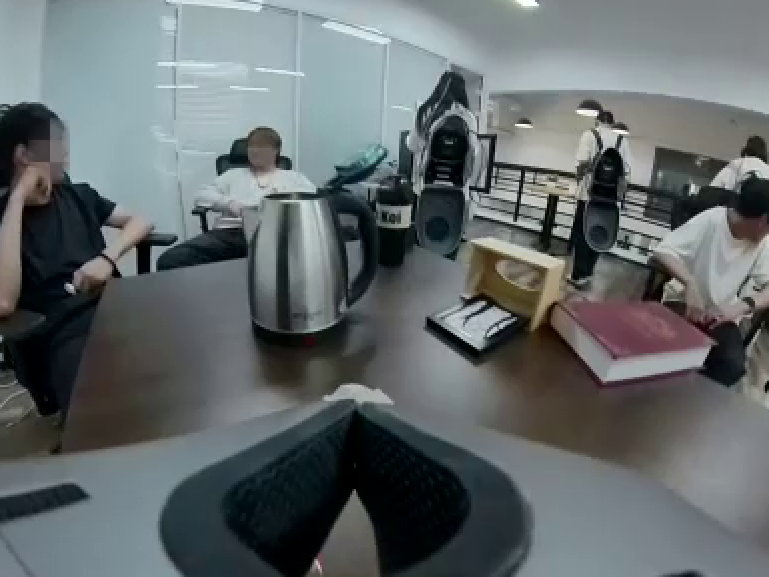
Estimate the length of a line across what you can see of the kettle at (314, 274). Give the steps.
Physical size ≈ 19.4 cm
Opposite edges: (314, 193), (314, 333)
Size in the image = 333 - 193 = 140 px
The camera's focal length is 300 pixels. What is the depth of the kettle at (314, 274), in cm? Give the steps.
Distance from the camera = focal length × physical size / size in the image = 300 × 19.4 / 140 = 41.6 cm
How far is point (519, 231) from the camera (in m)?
4.388
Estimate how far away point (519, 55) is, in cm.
370.1
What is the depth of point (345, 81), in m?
2.943
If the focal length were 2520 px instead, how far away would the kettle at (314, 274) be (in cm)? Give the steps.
Distance from the camera = focal length × physical size / size in the image = 2520 × 19.4 / 140 = 349.2 cm
